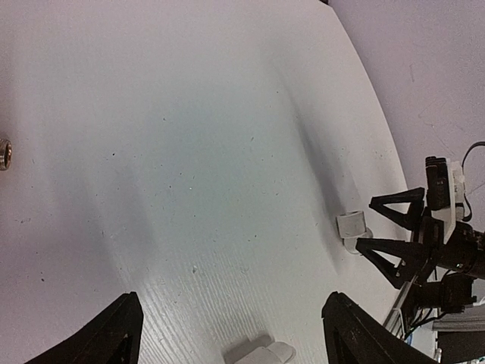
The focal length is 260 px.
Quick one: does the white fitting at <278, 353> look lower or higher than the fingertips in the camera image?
lower
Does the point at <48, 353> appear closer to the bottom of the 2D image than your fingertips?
yes
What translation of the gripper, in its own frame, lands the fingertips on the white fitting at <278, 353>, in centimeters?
3.7 to the right, 13.7 down, 4.4 forward
